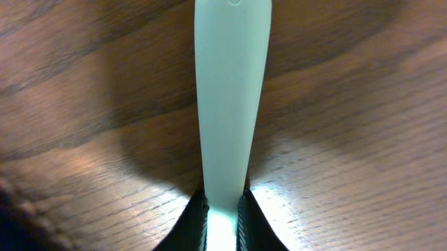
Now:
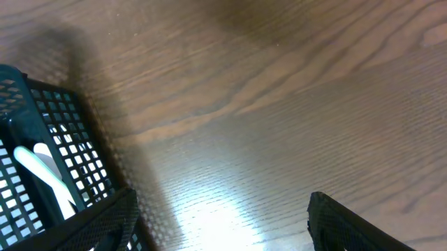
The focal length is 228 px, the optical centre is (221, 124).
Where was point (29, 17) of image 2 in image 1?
out of view
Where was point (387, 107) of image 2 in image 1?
out of view
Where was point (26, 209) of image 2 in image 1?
out of view
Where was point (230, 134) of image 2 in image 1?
[373, 130]
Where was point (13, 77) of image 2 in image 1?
out of view
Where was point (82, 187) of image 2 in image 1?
out of view
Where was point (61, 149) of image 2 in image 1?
out of view
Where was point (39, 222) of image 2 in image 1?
out of view
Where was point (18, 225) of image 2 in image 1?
out of view
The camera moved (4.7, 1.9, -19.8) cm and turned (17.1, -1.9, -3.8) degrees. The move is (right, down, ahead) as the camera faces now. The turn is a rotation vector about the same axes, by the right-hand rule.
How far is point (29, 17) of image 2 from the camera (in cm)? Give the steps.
Same point in image 1: out of view, so can't triangulate
Depth by eye ~ 27.9 cm
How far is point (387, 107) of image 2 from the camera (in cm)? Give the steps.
Same point in image 1: out of view, so can't triangulate
Depth by eye ~ 26.2 cm
